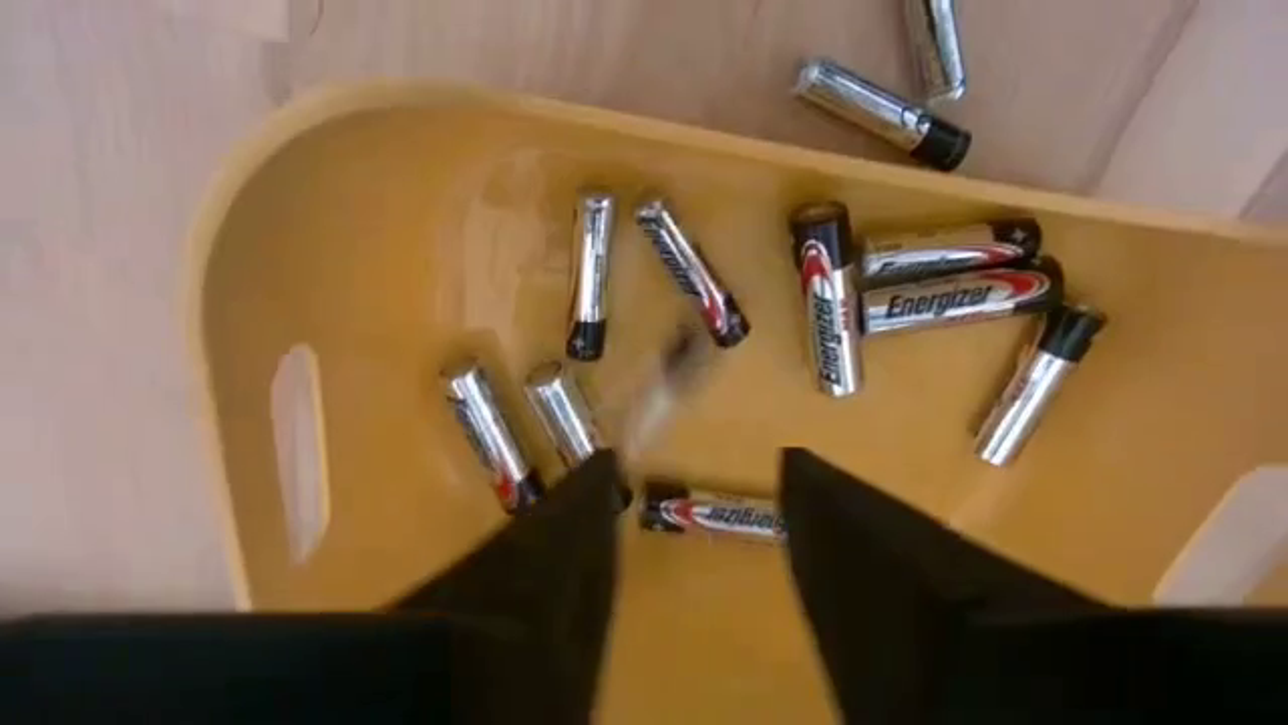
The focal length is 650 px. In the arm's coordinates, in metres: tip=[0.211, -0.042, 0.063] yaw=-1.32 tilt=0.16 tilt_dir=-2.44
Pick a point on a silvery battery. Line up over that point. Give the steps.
Silvery battery: at (588, 311)
Going straight down, the gripper lands at: (672, 325)
Gap right in the picture ≈ -0.021 m
Gap up in the picture ≈ 0.007 m
Picture right, in the arm's axes = (cos(yaw), sin(yaw)) = (cos(-1.32), sin(-1.32)) = (0.248, -0.969)
Picture up, in the arm's axes = (-sin(yaw), cos(yaw)) = (0.969, 0.248)
Move = gap right · picture right + gap up · picture up = -0.021 · (0.248, -0.969) + 0.007 · (0.969, 0.248) = (0.002, 0.022) m
Target = tip + move = (0.211, -0.042) + (0.002, 0.022) = (0.213, -0.020) m
Distance to move = √(0.002² + 0.022²) = 0.022 m
Already lined up (within 0.02 m)? 0.022 ≥ 0.02, so no
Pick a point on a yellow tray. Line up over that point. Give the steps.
Yellow tray: at (435, 238)
Going straight down, the gripper lands at: (672, 325)
Gap right in the picture ≈ -0.056 m
Gap up in the picture ≈ 0.025 m
Picture right, in the arm's axes = (cos(yaw), sin(yaw)) = (cos(-1.32), sin(-1.32)) = (0.248, -0.969)
Picture up, in the arm's axes = (-sin(yaw), cos(yaw)) = (0.969, 0.248)
Move = gap right · picture right + gap up · picture up = -0.056 · (0.248, -0.969) + 0.025 · (0.969, 0.248) = (0.010, 0.060) m
Target = tip + move = (0.211, -0.042) + (0.010, 0.060) = (0.221, 0.018) m
Distance to move = √(0.010² + 0.060²) = 0.061 m
Already lined up (within 0.02 m)? 0.061 ≥ 0.02, so no
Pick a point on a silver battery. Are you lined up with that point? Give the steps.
Silver battery: at (932, 29)
Going straight down, the gripper lands at: (672, 325)
Gap right in the picture ≈ 0.051 m
Gap up in the picture ≈ 0.067 m
Picture right, in the arm's axes = (cos(yaw), sin(yaw)) = (cos(-1.32), sin(-1.32)) = (0.248, -0.969)
Picture up, in the arm's axes = (-sin(yaw), cos(yaw)) = (0.969, 0.248)
Move = gap right · picture right + gap up · picture up = 0.051 · (0.248, -0.969) + 0.067 · (0.969, 0.248) = (0.078, -0.033) m
Target = tip + move = (0.211, -0.042) + (0.078, -0.033) = (0.289, -0.075) m
Distance to move = √(0.078² + (-0.033)²) = 0.085 m
Lined up (within 0.02 m)? 0.085 ≥ 0.02, so no
